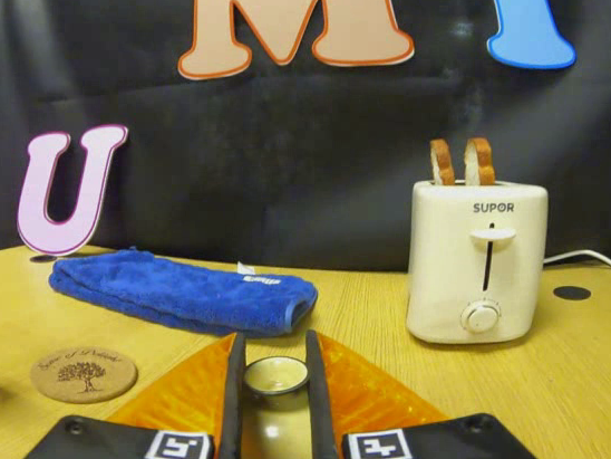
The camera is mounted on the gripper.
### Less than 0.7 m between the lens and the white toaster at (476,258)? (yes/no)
yes

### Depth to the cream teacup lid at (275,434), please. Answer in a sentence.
The range from the camera to the cream teacup lid at (275,434) is 0.102 m.

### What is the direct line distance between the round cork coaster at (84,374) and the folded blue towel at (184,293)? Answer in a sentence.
The distance separating the round cork coaster at (84,374) and the folded blue towel at (184,293) is roughly 0.162 m.

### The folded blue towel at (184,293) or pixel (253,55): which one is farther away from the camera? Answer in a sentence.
Of the folded blue towel at (184,293) and pixel (253,55), the more remote from the camera is pixel (253,55).

